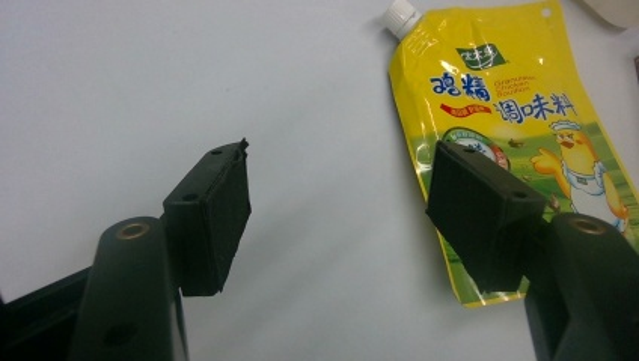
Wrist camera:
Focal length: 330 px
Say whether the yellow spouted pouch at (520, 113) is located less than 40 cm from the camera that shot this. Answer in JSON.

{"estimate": true}

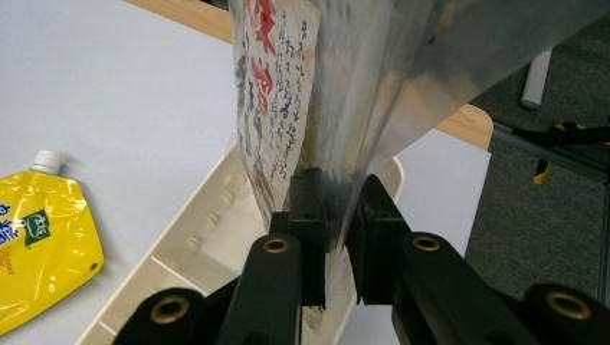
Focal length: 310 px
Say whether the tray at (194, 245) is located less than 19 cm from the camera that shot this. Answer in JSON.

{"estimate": false}

